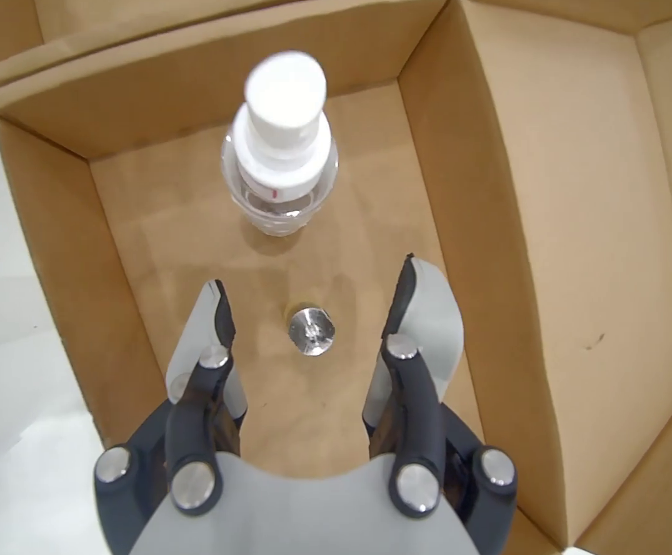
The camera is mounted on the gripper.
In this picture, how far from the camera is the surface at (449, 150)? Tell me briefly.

6.8 inches, roughly.

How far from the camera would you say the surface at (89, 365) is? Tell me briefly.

4.9 inches or so.

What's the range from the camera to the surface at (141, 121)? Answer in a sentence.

It's roughly 5.9 inches from the lens.

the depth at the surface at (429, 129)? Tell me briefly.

Roughly 7.2 inches from the viewpoint.

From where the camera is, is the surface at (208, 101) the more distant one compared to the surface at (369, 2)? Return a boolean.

true

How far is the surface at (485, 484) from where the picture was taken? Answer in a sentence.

The camera is 2.6 inches from the surface at (485, 484).

